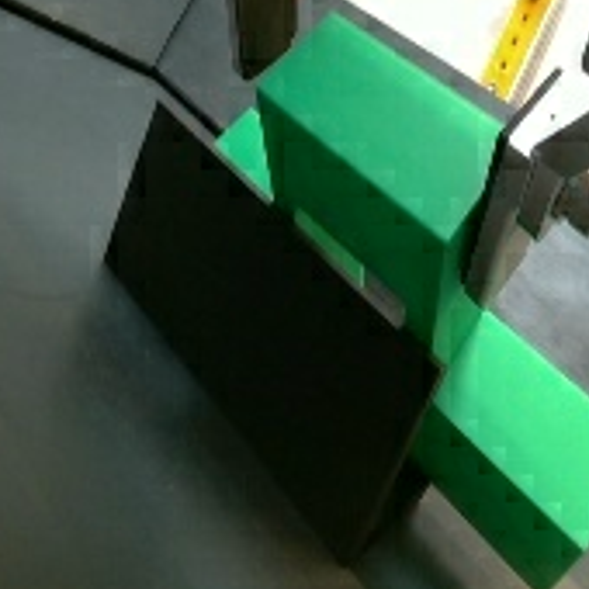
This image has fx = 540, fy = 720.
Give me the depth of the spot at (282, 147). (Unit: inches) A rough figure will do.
6 inches
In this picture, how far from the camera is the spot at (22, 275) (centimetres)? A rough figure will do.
17 centimetres
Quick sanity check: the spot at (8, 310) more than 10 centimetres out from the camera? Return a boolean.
True
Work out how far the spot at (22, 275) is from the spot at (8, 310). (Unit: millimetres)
17 millimetres
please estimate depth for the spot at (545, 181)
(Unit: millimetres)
96 millimetres
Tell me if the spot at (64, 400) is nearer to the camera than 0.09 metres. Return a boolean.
False
